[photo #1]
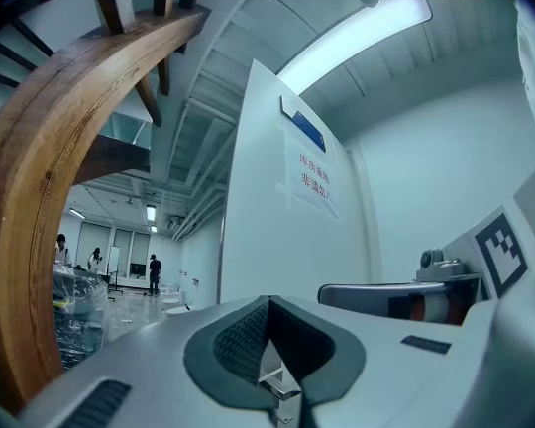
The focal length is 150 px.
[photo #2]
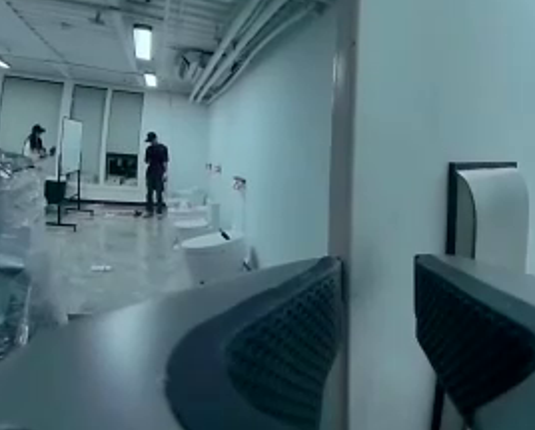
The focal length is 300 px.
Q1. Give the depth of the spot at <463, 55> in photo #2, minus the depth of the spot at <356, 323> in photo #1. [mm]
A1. 47

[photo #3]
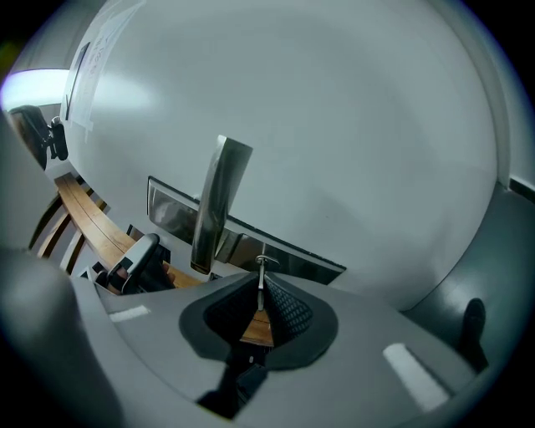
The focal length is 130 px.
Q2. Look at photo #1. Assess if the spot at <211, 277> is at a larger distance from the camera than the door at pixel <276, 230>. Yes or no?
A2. Yes.

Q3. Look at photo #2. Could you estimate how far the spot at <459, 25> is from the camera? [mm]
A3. 101

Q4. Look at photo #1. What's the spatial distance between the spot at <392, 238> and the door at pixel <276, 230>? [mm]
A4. 793

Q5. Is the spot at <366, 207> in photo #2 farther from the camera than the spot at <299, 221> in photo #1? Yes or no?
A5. No.

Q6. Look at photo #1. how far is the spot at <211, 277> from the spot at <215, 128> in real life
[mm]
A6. 2618

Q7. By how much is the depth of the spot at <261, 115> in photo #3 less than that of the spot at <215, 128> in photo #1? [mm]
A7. 1077

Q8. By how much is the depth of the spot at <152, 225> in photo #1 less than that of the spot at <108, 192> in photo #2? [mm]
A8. 1385

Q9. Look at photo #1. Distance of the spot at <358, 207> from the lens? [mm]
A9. 817

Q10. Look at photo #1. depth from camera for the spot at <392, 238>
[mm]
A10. 696

